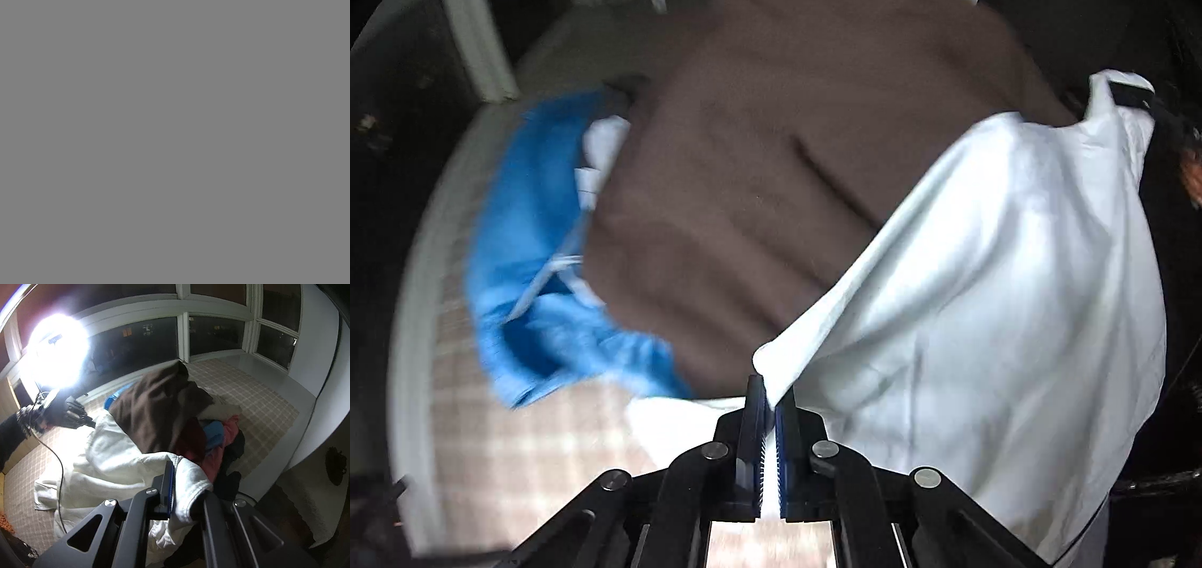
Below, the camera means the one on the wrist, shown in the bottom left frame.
Please tell me the depth of point column 147, row 369 as seen from the camera.
A. 432 millimeters
B. 279 millimeters
C. 670 millimeters
Answer: C
Verify: the checked mat near column 258, row 402 has smaller depth from the camera than point column 212, row 463.
A. No
B. Yes
Answer: A
Which sits further from the lens, point column 89, row 399 or point column 274, row 439?
A. point column 274, row 439
B. point column 89, row 399
Answer: B
200 millimeters — is point column 186, row 468 closer than that to the camera?
A. Yes
B. No
Answer: A
